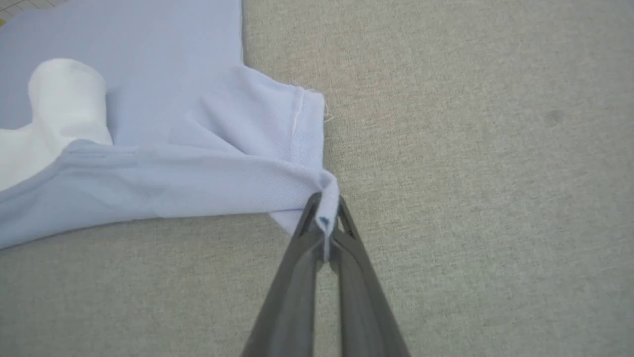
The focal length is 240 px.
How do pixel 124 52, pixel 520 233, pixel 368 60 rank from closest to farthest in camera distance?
1. pixel 520 233
2. pixel 368 60
3. pixel 124 52

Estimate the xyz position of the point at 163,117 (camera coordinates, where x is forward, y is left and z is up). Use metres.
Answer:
(0.186, 0.119, 0.046)

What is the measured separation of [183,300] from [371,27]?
0.243 metres

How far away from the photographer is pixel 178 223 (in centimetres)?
17.2

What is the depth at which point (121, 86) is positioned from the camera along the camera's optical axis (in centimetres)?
20.1

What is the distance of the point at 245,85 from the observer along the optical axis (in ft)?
0.547

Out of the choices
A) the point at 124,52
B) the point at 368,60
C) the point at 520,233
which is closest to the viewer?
the point at 520,233

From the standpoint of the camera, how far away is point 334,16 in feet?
0.659

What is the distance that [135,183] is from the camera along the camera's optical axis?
15.2cm

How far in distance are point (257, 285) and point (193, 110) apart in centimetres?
13.0

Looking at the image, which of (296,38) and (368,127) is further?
(296,38)

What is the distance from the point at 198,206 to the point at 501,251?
18.7 cm

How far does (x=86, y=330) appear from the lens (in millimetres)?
166

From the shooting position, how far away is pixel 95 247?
0.178 metres

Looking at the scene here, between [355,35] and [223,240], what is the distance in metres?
0.183

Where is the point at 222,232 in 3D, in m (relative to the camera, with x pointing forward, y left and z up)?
(0.166, 0.065, -0.037)

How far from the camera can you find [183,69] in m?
0.197

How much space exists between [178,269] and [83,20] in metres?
0.261

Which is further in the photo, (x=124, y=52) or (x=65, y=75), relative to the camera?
(x=124, y=52)

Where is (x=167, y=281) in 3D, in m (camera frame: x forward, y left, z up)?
(0.164, 0.103, -0.071)

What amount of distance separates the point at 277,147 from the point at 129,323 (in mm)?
159

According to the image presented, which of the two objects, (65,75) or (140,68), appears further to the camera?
(140,68)

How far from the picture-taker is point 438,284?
14.3cm
